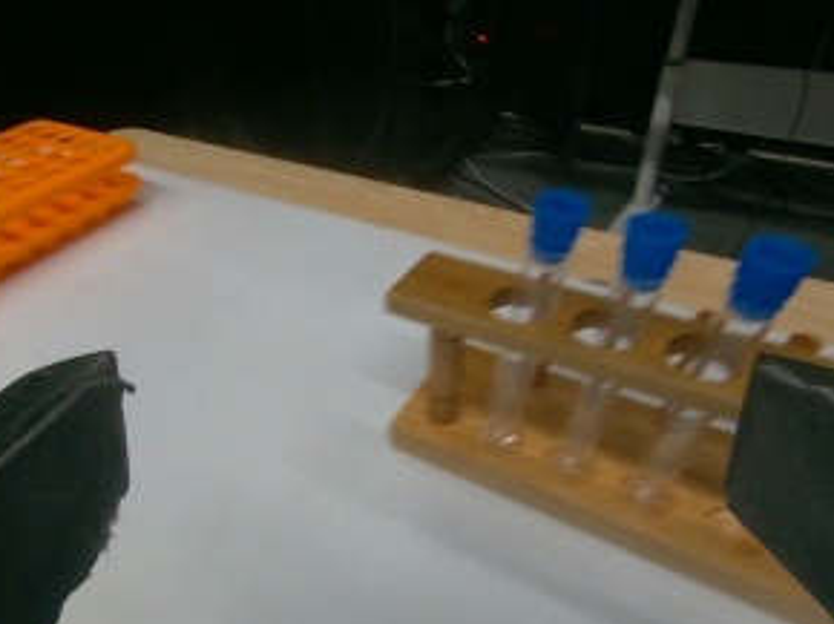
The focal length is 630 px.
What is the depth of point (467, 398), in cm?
28.1
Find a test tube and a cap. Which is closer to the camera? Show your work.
Test tube: at (562, 205), depth ≈ 19.1 cm
Cap: at (780, 260), depth ≈ 16.1 cm
Compare the depths: 16.1 < 19.1
Closer: cap
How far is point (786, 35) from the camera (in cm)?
144.3
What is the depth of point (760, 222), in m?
1.590
